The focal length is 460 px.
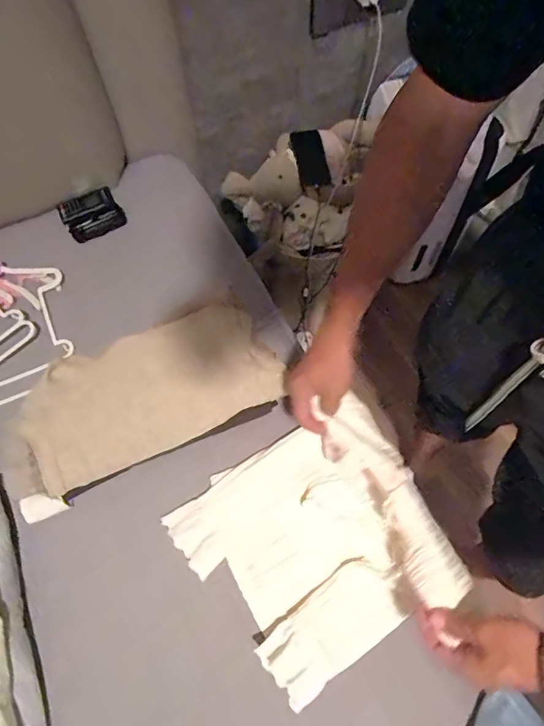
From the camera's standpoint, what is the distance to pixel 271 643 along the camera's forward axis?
0.560 meters

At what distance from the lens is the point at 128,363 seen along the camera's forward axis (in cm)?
66.3

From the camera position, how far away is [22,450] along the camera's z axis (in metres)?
0.618

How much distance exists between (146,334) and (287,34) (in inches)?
31.05

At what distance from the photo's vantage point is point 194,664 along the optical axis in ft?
2.414

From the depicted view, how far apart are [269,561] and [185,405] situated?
0.824 feet

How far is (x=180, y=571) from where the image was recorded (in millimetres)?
763

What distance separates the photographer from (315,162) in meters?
1.079

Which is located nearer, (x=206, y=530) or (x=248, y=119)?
(x=206, y=530)

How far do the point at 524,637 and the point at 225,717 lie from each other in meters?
0.498

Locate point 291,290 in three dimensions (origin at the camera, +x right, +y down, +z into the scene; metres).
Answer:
(0.052, -0.188, 1.187)

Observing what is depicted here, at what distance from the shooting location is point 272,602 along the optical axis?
613mm

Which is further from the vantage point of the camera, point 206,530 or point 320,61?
point 320,61

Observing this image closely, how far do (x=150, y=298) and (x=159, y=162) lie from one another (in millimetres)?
376

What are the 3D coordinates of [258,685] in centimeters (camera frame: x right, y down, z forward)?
(-2.2, 50.4, 71.7)

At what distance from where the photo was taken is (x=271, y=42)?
100.0 cm

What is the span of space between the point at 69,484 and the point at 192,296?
0.841m

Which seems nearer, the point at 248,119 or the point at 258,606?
the point at 258,606

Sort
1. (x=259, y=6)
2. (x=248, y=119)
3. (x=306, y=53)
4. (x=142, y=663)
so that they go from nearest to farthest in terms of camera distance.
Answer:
(x=142, y=663) < (x=259, y=6) < (x=306, y=53) < (x=248, y=119)

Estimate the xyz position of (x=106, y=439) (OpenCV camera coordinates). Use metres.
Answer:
(-0.228, 0.105, 0.631)

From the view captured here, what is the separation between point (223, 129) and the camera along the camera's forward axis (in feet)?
3.787

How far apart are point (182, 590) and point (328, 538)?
0.935 feet

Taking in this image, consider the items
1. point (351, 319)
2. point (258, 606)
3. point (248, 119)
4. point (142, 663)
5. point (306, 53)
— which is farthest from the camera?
point (248, 119)
